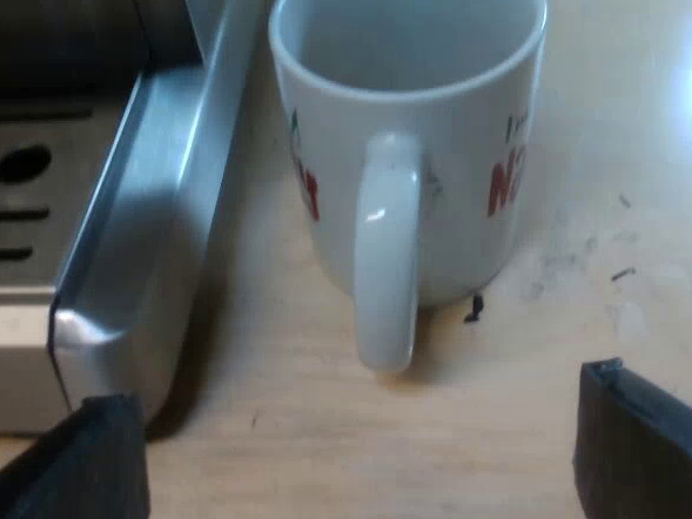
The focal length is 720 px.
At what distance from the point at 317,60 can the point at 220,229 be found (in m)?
0.09

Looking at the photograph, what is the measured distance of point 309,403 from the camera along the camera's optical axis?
9.60 inches

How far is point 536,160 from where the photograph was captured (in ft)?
1.01

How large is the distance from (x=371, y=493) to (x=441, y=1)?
0.539 feet

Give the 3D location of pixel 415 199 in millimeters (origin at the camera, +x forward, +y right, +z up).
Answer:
(186, 18, 16)

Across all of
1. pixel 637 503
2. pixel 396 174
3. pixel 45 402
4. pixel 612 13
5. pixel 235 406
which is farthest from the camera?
pixel 612 13

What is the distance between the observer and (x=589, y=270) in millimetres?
269

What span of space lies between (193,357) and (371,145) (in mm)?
109

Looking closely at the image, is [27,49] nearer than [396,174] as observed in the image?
No

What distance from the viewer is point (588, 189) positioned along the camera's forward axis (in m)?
0.29

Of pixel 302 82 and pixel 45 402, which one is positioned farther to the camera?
pixel 45 402

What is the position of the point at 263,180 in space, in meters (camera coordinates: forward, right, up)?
(0.315, -0.036, 0.035)

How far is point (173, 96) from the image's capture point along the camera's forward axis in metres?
0.27

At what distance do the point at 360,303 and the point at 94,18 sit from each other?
15.7 centimetres

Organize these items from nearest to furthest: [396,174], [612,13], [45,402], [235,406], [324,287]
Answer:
[396,174]
[45,402]
[235,406]
[324,287]
[612,13]

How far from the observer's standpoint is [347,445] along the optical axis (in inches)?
9.17

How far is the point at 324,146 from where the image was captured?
213mm

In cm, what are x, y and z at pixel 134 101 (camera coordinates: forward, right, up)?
(26.6, -7.7, 5.8)

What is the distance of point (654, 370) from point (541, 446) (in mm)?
49

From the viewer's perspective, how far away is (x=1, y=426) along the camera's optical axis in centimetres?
23.4

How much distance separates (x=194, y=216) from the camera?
0.25 m

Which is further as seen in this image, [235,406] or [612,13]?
[612,13]
